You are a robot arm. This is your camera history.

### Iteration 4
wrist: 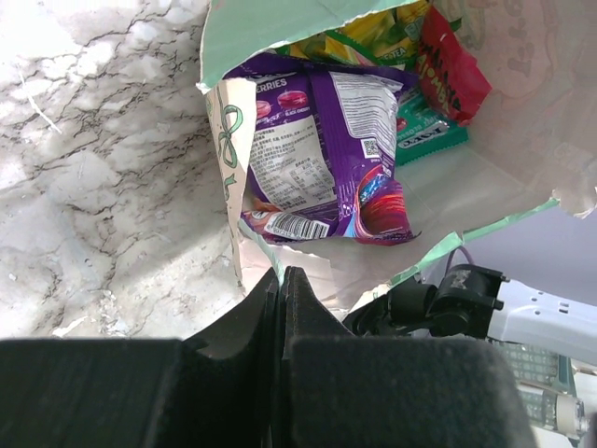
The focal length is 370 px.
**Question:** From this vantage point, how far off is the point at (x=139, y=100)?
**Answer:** 269 mm


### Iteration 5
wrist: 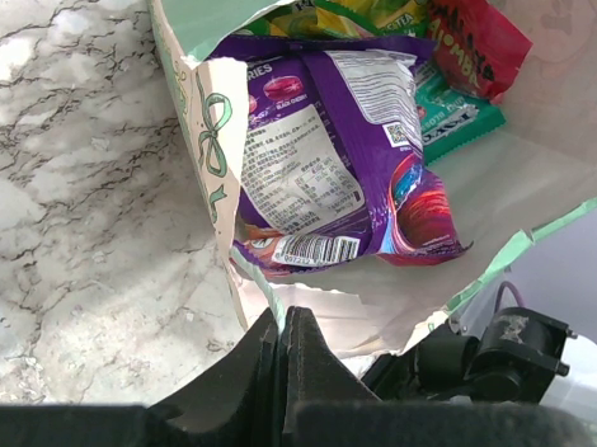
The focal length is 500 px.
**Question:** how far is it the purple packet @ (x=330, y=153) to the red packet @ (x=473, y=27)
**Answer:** 117 mm


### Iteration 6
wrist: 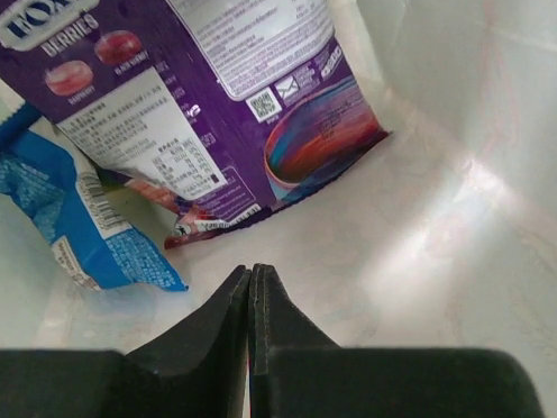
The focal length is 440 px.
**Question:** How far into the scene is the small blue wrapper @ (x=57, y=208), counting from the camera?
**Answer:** 213 mm

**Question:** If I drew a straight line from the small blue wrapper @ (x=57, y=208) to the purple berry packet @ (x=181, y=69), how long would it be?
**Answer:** 91 mm

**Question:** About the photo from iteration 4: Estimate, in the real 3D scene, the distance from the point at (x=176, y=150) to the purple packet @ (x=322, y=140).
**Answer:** 135 mm

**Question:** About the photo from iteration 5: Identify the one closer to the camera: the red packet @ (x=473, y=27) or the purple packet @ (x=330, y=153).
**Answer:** the purple packet

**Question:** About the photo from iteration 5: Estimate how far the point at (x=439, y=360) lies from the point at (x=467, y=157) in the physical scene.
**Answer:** 287 mm

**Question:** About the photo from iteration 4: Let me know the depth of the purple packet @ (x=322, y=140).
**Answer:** 216 mm

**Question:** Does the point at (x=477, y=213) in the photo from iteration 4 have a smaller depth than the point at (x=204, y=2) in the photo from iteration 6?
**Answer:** no

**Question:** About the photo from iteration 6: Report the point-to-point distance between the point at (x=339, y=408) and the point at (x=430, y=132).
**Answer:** 244 mm

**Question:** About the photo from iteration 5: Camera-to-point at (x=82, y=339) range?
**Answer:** 279 mm

